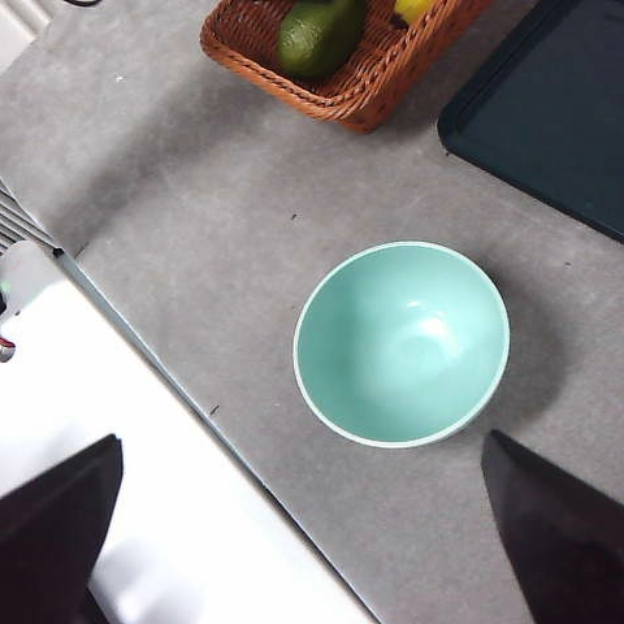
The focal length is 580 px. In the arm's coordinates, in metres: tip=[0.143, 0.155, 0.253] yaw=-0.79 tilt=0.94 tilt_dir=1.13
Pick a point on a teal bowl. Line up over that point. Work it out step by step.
Teal bowl: at (402, 342)
Going straight down, the gripper lands at: (486, 557)
Error right in the picture ≈ -0.032 m
Error up in the picture ≈ 0.124 m
Picture right, in the arm's axes = (cos(yaw), sin(yaw)) = (cos(-0.79), sin(-0.79)) = (0.704, -0.710)
Picture up, in the arm's axes = (-sin(yaw), cos(yaw)) = (0.710, 0.704)
Move = error right × picture right + error up × picture up = -0.032 × (0.704, -0.710) + 0.124 × (0.710, 0.704) = (0.066, 0.110) m
New position = tip + move = (0.143, 0.155) + (0.066, 0.110) = (0.209, 0.265) m
Length of the move = √(0.066² + 0.110²) = 0.128 m
Already lined up (within 0.02 m)? 0.128 ≥ 0.02, so no
